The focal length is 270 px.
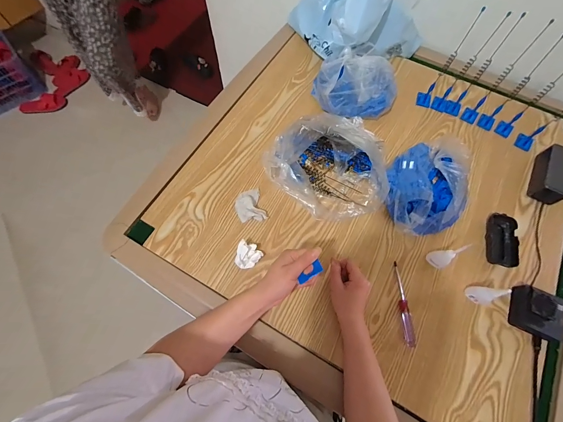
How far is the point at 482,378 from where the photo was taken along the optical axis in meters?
0.480

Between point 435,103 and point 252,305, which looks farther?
point 435,103

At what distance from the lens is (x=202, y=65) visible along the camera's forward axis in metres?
1.788

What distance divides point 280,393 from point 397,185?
0.452 m

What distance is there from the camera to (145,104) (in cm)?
154.1

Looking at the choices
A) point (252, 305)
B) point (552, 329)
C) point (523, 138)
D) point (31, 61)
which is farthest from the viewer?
point (31, 61)

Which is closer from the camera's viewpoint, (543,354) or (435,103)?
(543,354)

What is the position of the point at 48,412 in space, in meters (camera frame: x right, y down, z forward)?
(-0.191, 0.165, 0.224)

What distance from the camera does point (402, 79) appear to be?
757 mm

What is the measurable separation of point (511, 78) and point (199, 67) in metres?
1.720

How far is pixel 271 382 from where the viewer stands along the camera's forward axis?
0.428 meters

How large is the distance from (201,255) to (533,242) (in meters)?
0.691

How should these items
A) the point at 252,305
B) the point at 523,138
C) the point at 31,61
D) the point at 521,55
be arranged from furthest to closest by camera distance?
the point at 31,61
the point at 523,138
the point at 521,55
the point at 252,305

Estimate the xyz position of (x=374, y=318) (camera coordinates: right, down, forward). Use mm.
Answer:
(176, 202, 513)

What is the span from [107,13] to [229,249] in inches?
44.50

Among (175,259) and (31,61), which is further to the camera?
(31,61)

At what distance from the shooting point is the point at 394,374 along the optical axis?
0.478 metres

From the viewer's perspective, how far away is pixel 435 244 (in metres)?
0.571

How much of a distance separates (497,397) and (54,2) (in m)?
1.816

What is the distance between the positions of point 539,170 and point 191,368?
817mm

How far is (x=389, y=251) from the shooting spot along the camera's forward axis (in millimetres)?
562

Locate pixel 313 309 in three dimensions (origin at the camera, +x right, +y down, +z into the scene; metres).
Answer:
(0.061, 0.187, 0.517)

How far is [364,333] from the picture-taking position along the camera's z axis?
469mm
